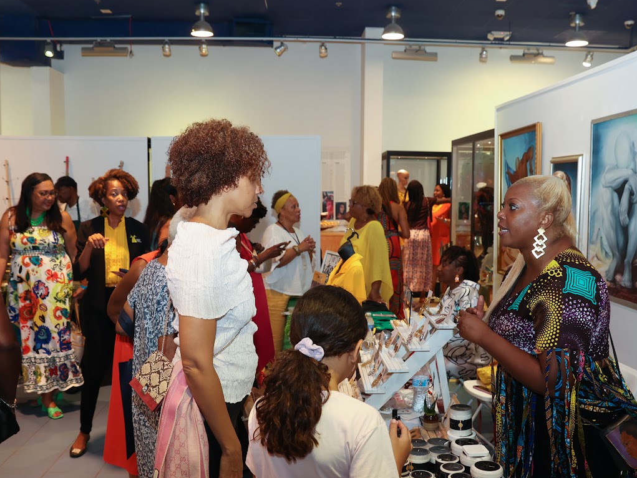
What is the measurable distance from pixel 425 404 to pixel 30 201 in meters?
3.21

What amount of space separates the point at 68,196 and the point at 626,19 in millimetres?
7873

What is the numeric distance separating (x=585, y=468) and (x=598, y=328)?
0.43 meters

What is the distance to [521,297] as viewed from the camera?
1.99 metres

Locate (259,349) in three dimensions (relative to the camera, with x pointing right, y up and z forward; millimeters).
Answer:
(-229, -435, 2484)

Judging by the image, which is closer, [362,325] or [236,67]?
[362,325]

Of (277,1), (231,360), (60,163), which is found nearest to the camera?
(231,360)

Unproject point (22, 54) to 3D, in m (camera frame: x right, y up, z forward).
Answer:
(-4.50, 2.80, 10.00)

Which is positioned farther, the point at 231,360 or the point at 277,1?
the point at 277,1

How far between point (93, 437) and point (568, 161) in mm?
3616

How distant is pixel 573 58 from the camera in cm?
1124

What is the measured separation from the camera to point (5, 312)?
206 cm

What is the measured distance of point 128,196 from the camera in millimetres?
4304

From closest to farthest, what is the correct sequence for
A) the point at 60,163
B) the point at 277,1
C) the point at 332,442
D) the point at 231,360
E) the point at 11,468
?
the point at 332,442, the point at 231,360, the point at 11,468, the point at 60,163, the point at 277,1

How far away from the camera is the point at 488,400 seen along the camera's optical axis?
11.3ft

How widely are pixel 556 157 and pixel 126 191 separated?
2802 mm

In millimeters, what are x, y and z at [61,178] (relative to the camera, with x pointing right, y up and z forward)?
(-2388, 554, 6025)

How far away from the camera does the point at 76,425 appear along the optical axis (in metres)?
4.61

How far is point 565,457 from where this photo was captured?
1890mm

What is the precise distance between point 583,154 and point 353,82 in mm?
7754

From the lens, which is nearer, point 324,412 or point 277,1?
point 324,412

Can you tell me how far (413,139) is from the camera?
433 inches

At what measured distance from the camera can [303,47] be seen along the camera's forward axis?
11.0 meters
